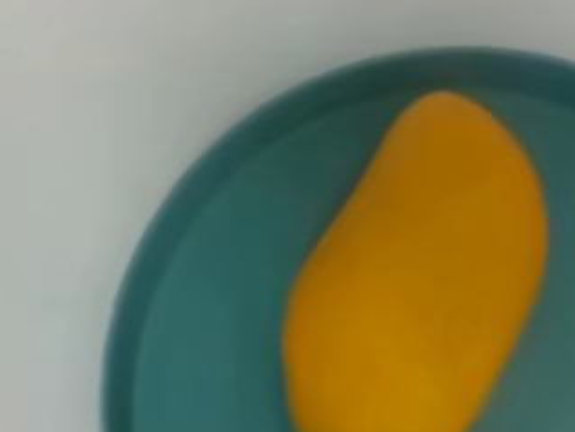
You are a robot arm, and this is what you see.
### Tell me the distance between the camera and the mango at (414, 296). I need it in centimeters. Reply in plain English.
Somewhere near 29.3 centimeters.

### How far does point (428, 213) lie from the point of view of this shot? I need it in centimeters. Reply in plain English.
The camera is 30.4 centimeters from point (428, 213).

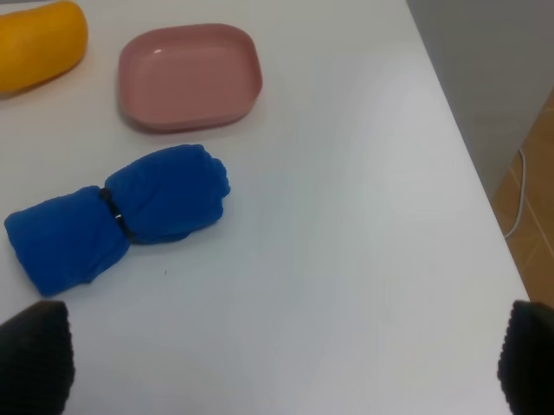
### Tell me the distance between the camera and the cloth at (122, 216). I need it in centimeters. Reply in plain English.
Somewhere near 39.0 centimeters.

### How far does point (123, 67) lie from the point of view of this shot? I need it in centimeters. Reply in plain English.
The camera is 52.1 centimeters from point (123, 67).

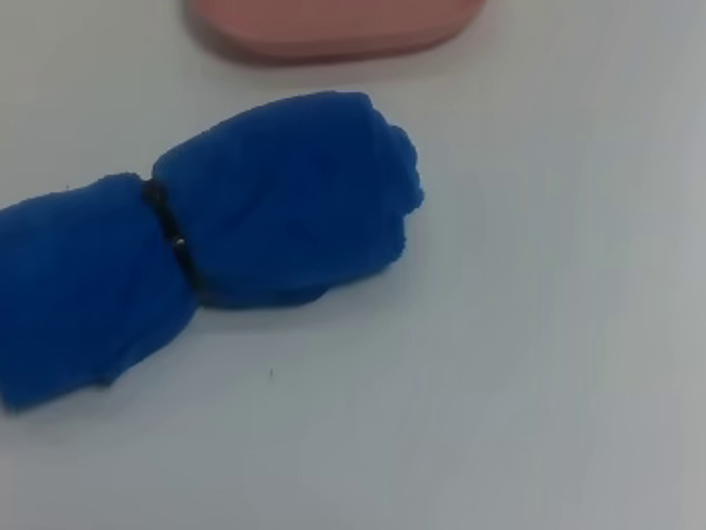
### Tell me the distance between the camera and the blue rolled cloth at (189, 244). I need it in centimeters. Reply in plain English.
Somewhere near 40.2 centimeters.

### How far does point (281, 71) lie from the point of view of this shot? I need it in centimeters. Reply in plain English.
The camera is 49.8 centimeters from point (281, 71).

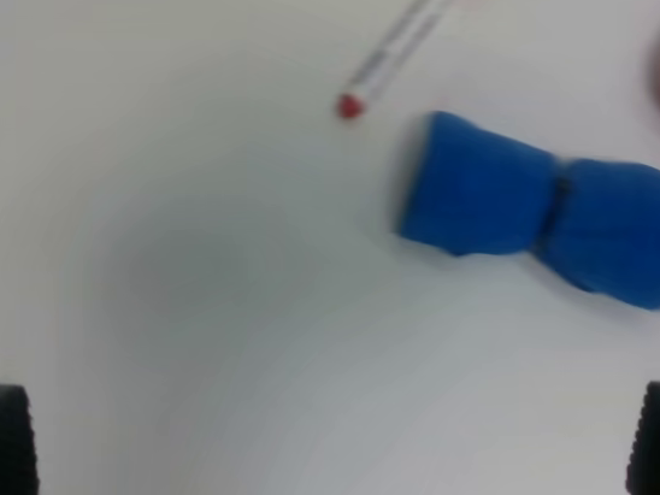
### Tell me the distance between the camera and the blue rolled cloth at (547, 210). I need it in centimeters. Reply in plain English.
Somewhere near 36.9 centimeters.

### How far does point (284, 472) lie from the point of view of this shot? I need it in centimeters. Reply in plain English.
The camera is 36.6 centimeters from point (284, 472).

